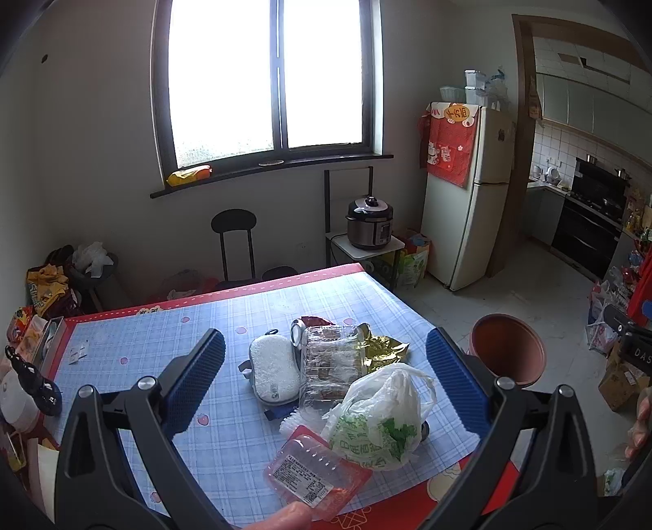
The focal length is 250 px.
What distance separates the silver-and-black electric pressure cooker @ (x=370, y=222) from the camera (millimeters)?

About 1371mm.

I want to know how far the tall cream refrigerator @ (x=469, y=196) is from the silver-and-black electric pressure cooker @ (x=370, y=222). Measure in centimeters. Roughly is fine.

Estimated: 71cm.

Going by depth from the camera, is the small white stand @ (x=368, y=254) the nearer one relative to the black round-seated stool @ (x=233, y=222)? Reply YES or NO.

NO

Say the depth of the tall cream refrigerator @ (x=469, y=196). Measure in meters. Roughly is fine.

Approximately 1.40m.

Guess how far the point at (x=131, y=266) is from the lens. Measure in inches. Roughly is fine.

Roughly 46in from the viewpoint.

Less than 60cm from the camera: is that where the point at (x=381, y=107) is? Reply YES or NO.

NO

